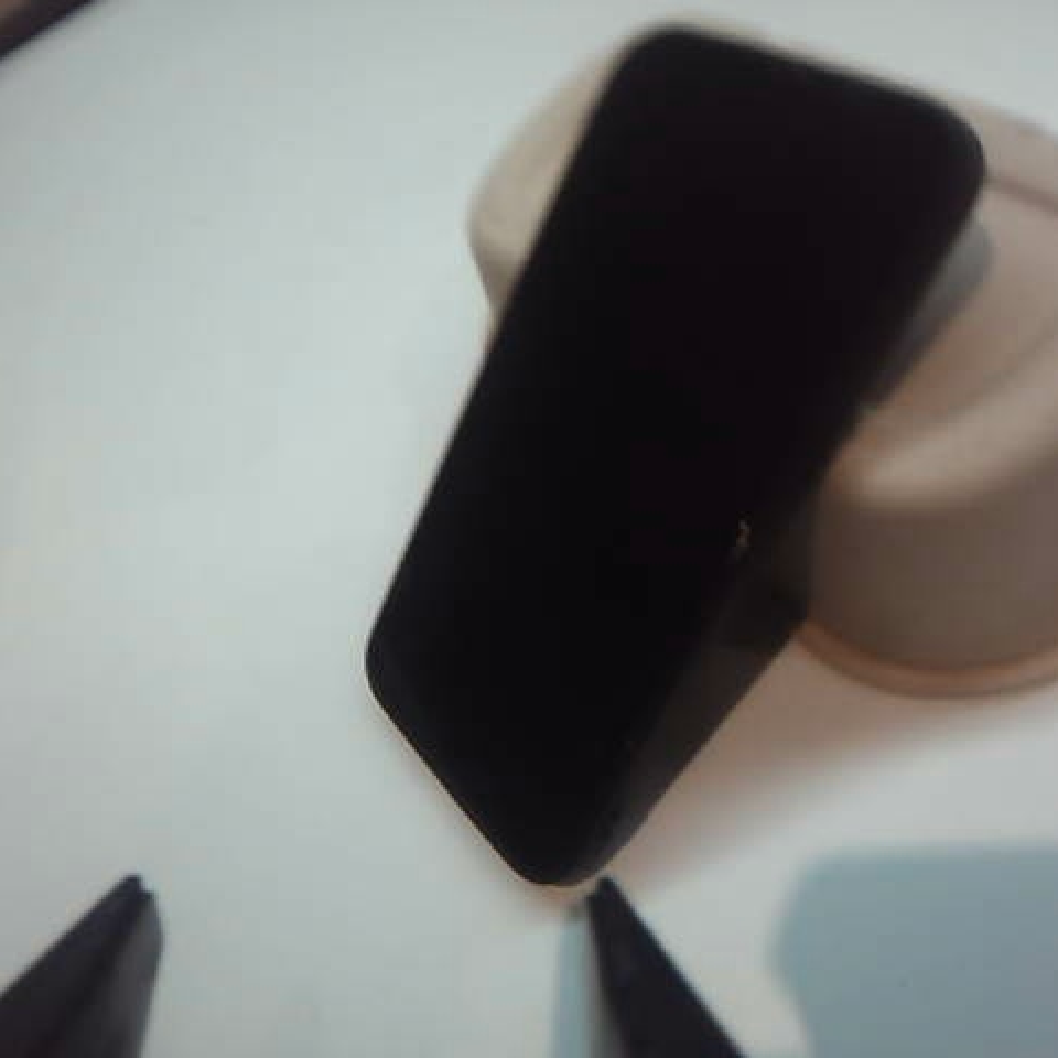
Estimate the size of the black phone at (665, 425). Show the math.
Physical span ≈ 15.1 cm
Edges: (488, 839), (820, 67)
Span in the image = √((820 - 488)² + (839 - 67)²) = 840 px
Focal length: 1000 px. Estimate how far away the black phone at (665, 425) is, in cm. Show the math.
Distance from the camera = focal length · physical span / span in the image = 1000 · 15.1 / 840 = 18.0 cm
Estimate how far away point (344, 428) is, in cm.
30.6
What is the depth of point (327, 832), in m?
0.246
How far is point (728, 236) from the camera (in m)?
0.169
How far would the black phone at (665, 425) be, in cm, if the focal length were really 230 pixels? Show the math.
Distance from the camera = focal length · physical span / span in the image = 230 · 15.1 / 840 = 4.1 cm
